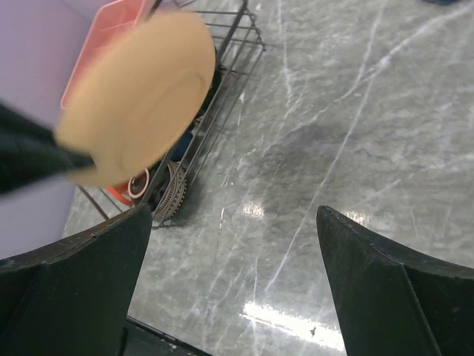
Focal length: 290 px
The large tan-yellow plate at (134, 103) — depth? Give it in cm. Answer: 21.7 cm
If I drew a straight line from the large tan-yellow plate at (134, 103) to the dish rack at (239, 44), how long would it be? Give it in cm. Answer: 41.2 cm
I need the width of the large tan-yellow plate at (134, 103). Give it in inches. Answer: 5.6 in
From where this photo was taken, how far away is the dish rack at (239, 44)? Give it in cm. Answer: 56.7 cm
